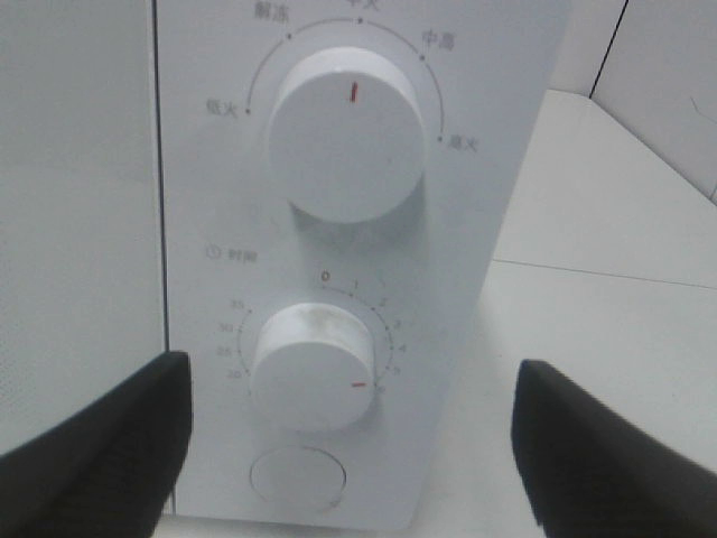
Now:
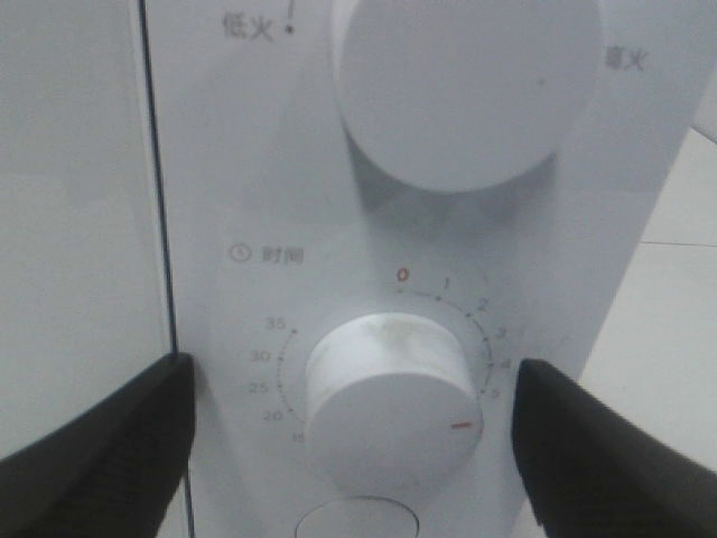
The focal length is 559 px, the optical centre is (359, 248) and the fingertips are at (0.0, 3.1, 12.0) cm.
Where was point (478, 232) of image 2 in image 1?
[376, 250]
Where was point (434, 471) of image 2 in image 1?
[341, 419]
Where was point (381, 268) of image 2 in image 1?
[310, 270]
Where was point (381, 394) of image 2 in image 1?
[301, 357]
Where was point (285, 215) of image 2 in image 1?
[244, 229]
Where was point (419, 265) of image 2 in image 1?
[336, 270]
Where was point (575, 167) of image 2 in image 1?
[438, 209]
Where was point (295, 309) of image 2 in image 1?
[250, 295]
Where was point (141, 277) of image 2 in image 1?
[146, 264]
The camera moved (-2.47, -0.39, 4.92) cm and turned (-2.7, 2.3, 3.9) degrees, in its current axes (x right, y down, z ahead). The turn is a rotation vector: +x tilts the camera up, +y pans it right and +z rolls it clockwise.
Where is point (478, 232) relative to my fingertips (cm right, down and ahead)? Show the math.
In image 1: (376, 250)
Lens distortion: small
With the camera's turn undone = (376, 250) rotated by (2.7, -2.3, -3.9) degrees = (353, 223)
Parallax in x = 353 - 478 = -125 px
Pixels from centre = 353 - 359 = -6 px
Depth = (focal length * move right - pixels from centre * move ahead) / parallax = (559 * (-2.47) - (-6) * 4.92) / (-125) = (-1380.73 - (-29.52)) / (-125) = -1351.21 / (-125) = 10.8 cm
Right of the camera = (x - centre x) * depth / focal length = (478 - 359) * 10.8 / 559 = 2.3 cm
Down from the camera = (y - centre y) * depth / focal length = (232 - 248) * 10.8 / 559 = -0.3 cm
Offset = (right, down, depth) - fingertips = (2.3, -0.3, 10.8) - (0.0, 3.1, 12.0) = (2.3, -3.4, -1.2) cm
Would closing now pinch that exact spot? no
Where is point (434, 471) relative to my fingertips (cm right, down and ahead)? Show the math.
In image 1: (341, 419)
Lens distortion: small
With the camera's turn undone = (341, 419) rotated by (2.7, -2.3, -3.9) degrees = (330, 392)
Parallax in x = 330 - 434 = -104 px
Pixels from centre = 330 - 359 = -29 px
Depth = (focal length * move right - pixels from centre * move ahead) / parallax = (559 * (-2.47) - (-29) * 4.92) / (-104) = (-1380.73 - (-142.68)) / (-104) = -1238.05 / (-104) = 11.9 cm
Right of the camera = (x - centre x) * depth / focal length = (434 - 359) * 11.9 / 559 = 1.6 cm
Down from the camera = (y - centre y) * depth / focal length = (471 - 248) * 11.9 / 559 = 4.7 cm
Offset = (right, down, depth) - fingertips = (1.6, 4.7, 11.9) - (0.0, 3.1, 12.0) = (1.6, 1.6, -0.1) cm
Would closing now pinch that exact spot? maybe
